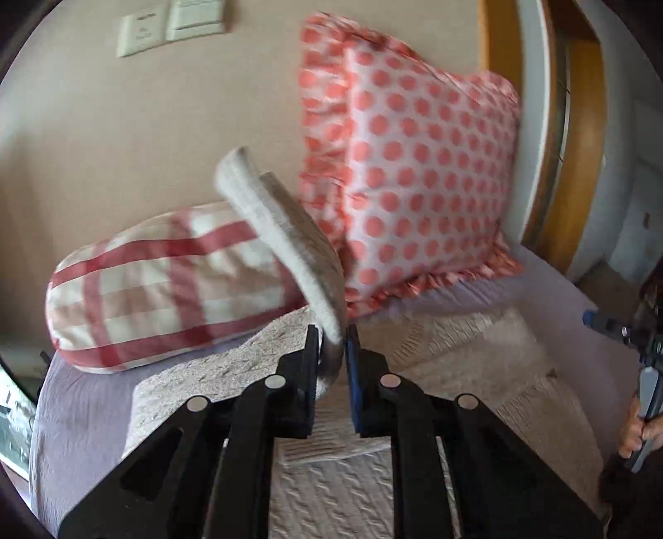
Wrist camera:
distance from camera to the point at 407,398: 7.0 cm
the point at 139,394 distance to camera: 19.4 cm
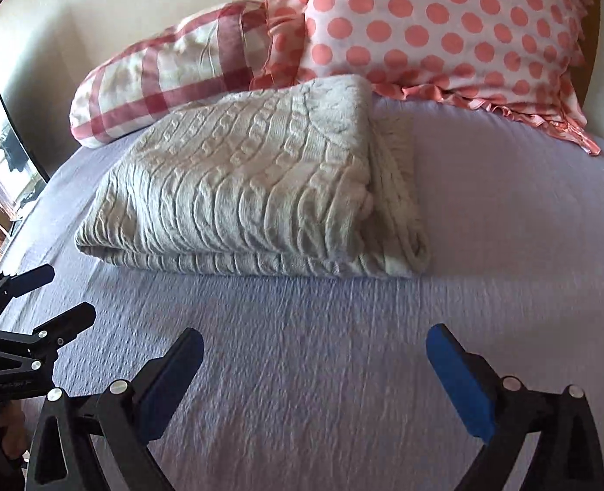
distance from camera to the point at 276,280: 13.8 cm
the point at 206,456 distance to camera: 8.5 cm
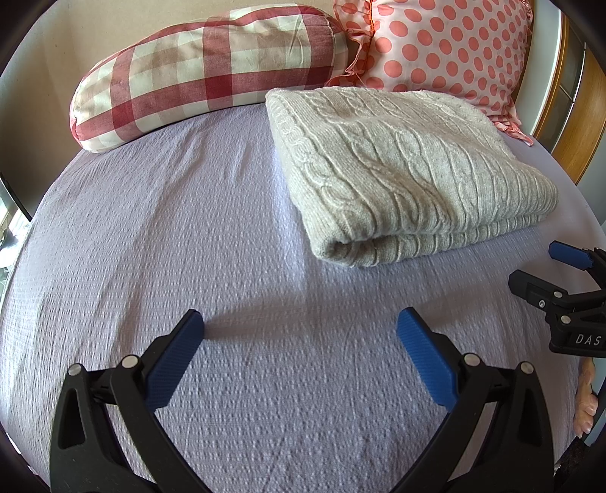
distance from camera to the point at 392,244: 12.7 cm
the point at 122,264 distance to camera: 13.1 cm
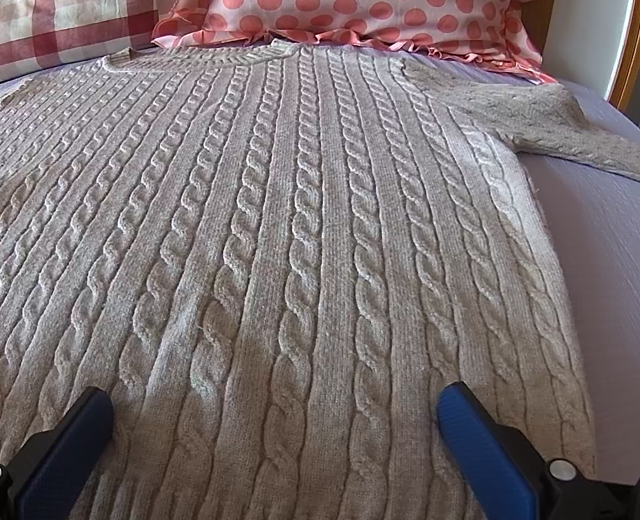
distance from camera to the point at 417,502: 8.9 cm
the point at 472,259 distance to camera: 15.8 cm
